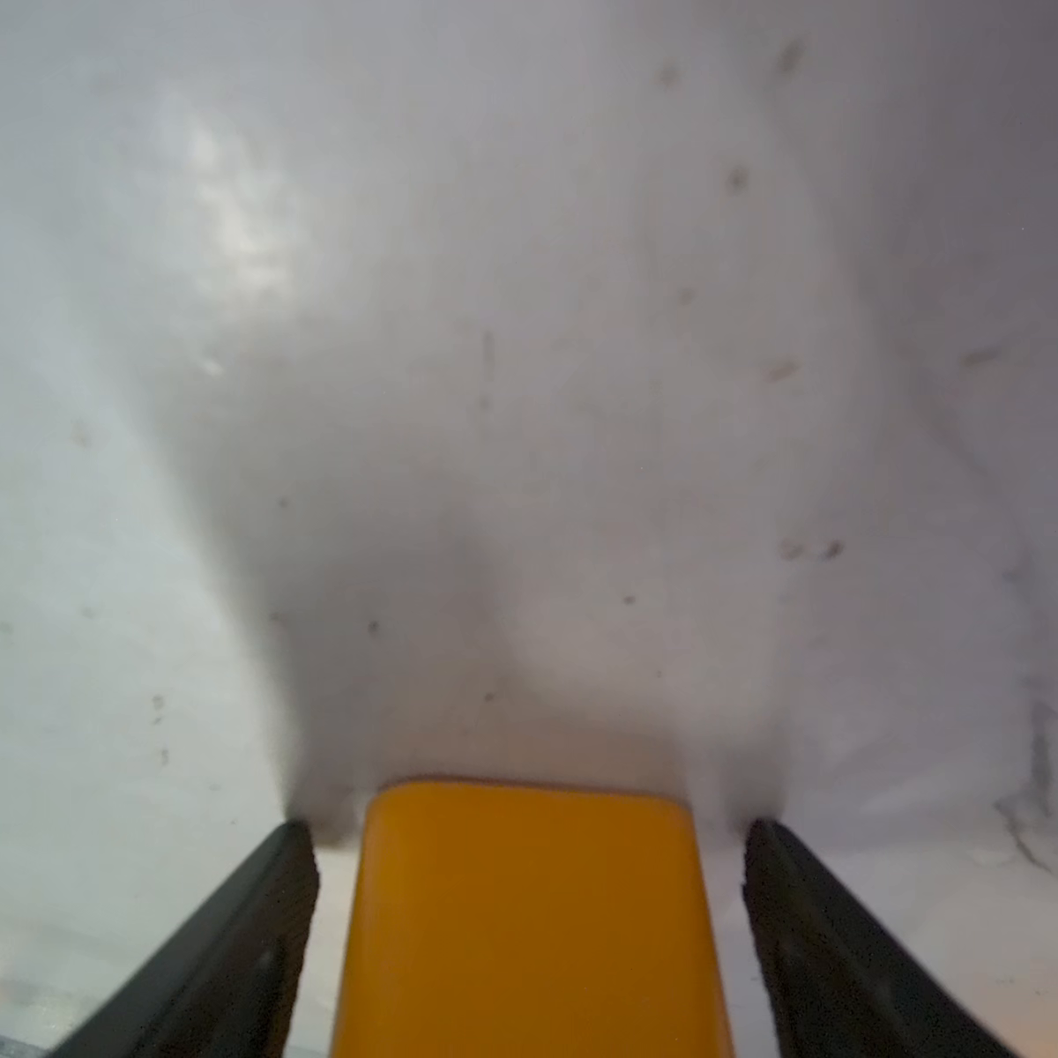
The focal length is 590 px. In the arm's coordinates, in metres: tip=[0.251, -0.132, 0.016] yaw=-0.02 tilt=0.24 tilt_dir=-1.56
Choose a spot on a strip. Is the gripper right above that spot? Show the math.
Strip: pixel (529, 935)
Spot straight below the gripper: (541, 843)
Offset right in the image ~ -0.001 m
Offset up in the image ~ 0.013 m (measured parallel to the ground, though from here the point appears below the landing spot)
Image right, in the arm's axes = (cos(yaw), sin(yaw)) = (cos(-0.02), sin(-0.02)) = (1.000, -0.020)
Image up, in the arm's axes = (-sin(yaw), cos(yaw)) = (0.020, 1.000)
Move = offset right * image right + offset up * image up = -0.001 * (1.000, -0.020) + 0.013 * (0.020, 1.000) = (-0.001, 0.013) m
Goal = tip + move = (0.251, -0.132) + (-0.001, 0.013) = (0.250, -0.119) m
Distance to move = sqrt((-0.001)**2 + 0.013**2) = 0.013 m
Lined up (within 0.02 m)? 0.013 < 0.02, so yes
